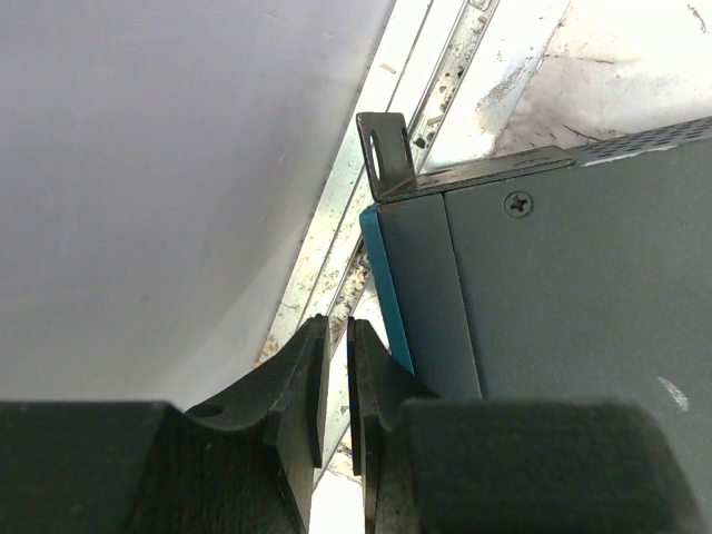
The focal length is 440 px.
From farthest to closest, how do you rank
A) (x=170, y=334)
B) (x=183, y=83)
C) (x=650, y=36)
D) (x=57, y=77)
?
1. (x=170, y=334)
2. (x=650, y=36)
3. (x=183, y=83)
4. (x=57, y=77)

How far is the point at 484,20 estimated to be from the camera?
5.32 inches

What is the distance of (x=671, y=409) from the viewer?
0.295 feet

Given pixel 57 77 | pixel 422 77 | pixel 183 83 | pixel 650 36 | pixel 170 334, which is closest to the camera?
pixel 57 77

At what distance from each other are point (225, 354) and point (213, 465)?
0.464 feet

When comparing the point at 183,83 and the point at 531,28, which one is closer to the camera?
the point at 183,83

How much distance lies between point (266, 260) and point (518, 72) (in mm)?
111

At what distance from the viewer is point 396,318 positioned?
0.108m

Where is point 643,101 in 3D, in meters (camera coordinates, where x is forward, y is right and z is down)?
(0.111, 0.073, -0.044)

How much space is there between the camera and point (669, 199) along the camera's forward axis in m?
0.079

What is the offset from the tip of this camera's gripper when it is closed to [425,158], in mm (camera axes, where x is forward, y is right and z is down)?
(7, 30, -60)

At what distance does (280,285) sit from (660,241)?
15.9 cm

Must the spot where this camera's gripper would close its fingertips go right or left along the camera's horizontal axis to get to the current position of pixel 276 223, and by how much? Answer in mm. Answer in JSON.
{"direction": "left", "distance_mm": 25}

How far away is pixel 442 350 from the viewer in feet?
0.341

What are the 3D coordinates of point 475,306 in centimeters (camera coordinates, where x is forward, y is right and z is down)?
(9.8, 2.6, 0.8)

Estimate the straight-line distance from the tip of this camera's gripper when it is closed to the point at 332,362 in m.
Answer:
0.046

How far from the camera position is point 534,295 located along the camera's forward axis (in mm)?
92

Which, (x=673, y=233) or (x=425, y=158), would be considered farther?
(x=425, y=158)

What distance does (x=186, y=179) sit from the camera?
0.101 meters

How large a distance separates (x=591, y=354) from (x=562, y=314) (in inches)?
0.42

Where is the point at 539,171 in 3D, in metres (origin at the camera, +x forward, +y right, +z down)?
(0.086, 0.036, -0.020)

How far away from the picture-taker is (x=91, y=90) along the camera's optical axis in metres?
0.068

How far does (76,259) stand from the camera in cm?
8.1

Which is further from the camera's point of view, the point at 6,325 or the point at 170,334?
the point at 170,334

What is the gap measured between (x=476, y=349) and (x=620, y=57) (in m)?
0.083

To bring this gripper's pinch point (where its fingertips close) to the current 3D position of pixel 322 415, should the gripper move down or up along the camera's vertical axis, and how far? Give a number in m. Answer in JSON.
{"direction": "down", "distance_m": 0.024}

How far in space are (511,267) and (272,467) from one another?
0.201 feet
